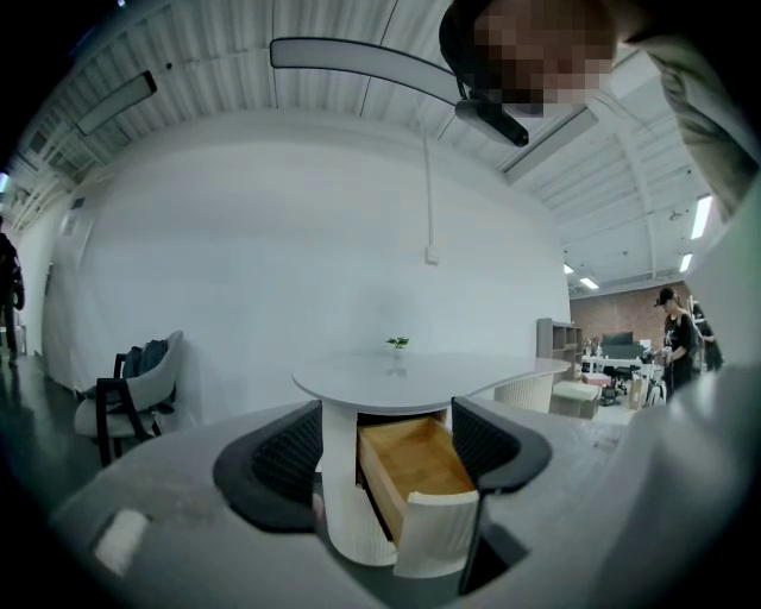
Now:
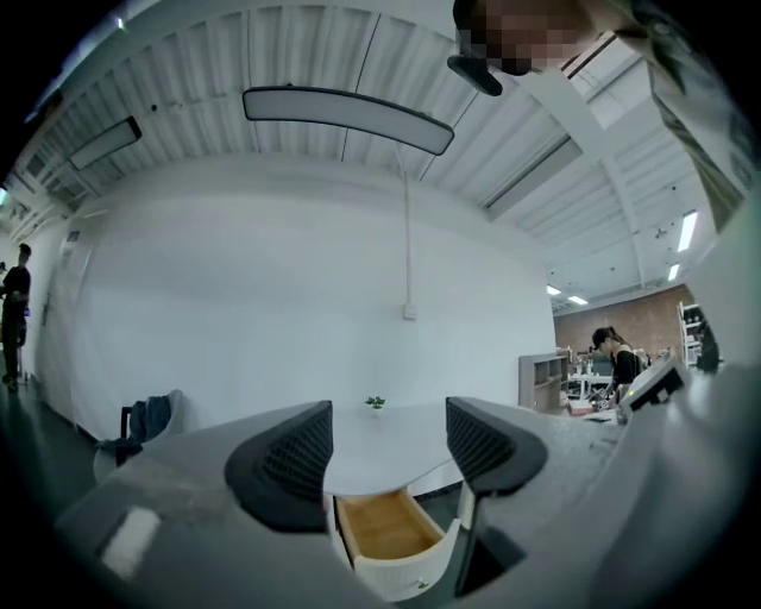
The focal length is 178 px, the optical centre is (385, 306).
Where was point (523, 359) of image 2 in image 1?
[541, 322]
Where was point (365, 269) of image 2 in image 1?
[386, 212]
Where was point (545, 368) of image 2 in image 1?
[562, 334]
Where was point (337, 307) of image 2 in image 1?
[357, 245]
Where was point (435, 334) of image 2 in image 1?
[456, 283]
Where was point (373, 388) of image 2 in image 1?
[394, 330]
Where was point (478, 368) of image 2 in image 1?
[497, 324]
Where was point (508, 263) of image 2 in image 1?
[524, 228]
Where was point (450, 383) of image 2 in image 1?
[469, 335]
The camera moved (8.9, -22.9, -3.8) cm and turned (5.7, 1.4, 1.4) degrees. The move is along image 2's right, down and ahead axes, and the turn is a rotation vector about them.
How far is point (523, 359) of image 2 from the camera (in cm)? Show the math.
In image 1: (541, 322)
Lens distortion: too large to triangulate
Depth: about 126.4 cm
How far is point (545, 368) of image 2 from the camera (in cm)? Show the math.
In image 1: (562, 334)
Lens distortion: too large to triangulate
Depth: about 127.1 cm
